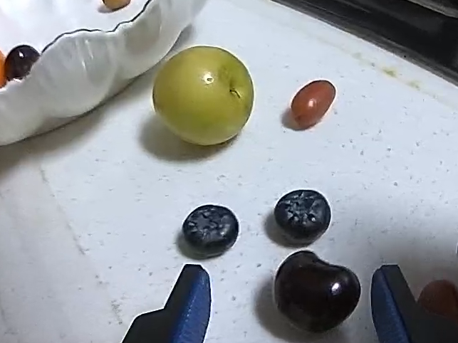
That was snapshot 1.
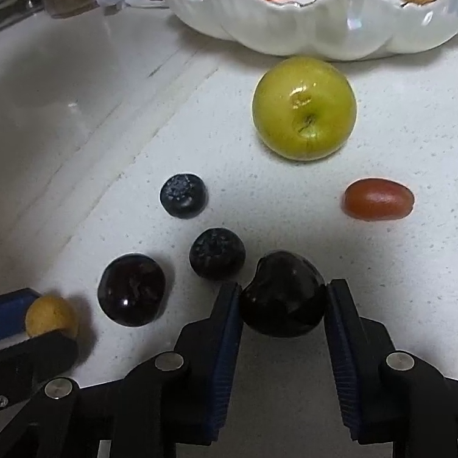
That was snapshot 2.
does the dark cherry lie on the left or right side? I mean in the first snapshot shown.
right
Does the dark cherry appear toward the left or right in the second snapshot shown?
left
